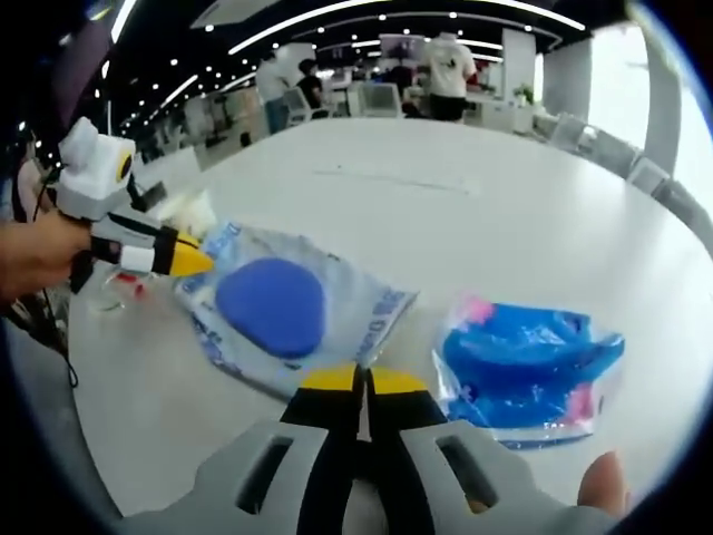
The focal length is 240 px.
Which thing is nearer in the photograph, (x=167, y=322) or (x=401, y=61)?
(x=167, y=322)

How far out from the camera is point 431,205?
28.0 cm

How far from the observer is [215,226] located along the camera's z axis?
225 millimetres

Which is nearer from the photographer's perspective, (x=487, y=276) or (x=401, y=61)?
(x=487, y=276)

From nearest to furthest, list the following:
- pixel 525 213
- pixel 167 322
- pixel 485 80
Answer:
pixel 167 322 → pixel 525 213 → pixel 485 80

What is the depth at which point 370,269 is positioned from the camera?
0.686ft

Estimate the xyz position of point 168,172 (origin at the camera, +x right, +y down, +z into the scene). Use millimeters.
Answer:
(-1561, -735, 1332)

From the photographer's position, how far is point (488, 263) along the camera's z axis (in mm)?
200

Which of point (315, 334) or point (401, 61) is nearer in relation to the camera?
point (315, 334)

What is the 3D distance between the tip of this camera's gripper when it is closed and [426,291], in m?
0.08

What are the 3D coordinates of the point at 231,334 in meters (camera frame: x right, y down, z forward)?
(-0.104, 0.058, 0.162)

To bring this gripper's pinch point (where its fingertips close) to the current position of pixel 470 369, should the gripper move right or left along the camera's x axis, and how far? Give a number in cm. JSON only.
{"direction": "right", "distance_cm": 4.6}

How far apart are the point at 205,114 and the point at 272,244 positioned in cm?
559.4

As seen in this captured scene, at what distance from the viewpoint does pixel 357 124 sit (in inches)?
29.47

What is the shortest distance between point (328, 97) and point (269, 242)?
3028 millimetres

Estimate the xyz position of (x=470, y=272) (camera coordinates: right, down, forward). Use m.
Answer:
(0.097, 0.009, 0.194)

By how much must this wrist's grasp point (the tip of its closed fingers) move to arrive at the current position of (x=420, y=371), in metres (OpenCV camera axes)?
(0.027, 0.015, 0.010)

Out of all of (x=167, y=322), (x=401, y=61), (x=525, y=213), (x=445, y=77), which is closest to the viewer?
(x=167, y=322)

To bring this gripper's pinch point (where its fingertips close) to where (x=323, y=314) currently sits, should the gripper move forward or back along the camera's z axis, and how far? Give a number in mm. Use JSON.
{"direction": "forward", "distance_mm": 37}

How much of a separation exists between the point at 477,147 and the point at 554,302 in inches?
18.21

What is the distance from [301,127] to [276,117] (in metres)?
2.67

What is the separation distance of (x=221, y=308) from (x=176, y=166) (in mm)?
2022

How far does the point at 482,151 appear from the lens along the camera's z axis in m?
0.45

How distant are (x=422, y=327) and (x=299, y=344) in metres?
0.09

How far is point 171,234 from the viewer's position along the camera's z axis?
163mm

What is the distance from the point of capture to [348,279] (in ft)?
0.60

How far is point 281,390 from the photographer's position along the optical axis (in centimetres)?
12.8
